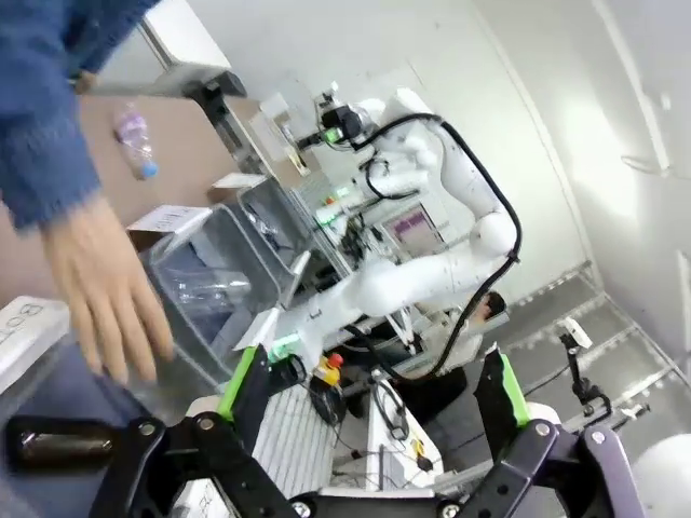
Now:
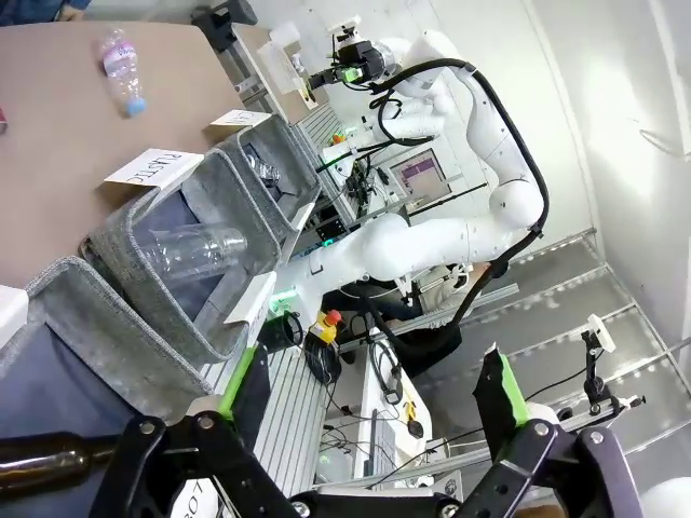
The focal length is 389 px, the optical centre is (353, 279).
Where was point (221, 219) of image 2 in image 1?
[227, 265]
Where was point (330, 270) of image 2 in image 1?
[328, 313]
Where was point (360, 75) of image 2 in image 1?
[340, 135]
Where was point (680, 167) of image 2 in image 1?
[660, 184]
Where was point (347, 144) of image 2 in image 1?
[338, 204]
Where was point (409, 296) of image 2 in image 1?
[411, 344]
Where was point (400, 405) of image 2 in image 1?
[407, 441]
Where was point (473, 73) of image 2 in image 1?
[441, 124]
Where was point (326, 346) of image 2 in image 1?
[330, 389]
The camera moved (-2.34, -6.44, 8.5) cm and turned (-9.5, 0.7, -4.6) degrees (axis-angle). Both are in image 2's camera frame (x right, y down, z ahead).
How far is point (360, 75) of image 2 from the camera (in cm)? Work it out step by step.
In image 1: (340, 135)
Lens distortion: too large to triangulate
Estimated depth: about 73.3 cm
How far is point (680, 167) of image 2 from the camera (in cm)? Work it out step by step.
In image 1: (660, 184)
Lens distortion: too large to triangulate
Estimated depth: about 164.7 cm
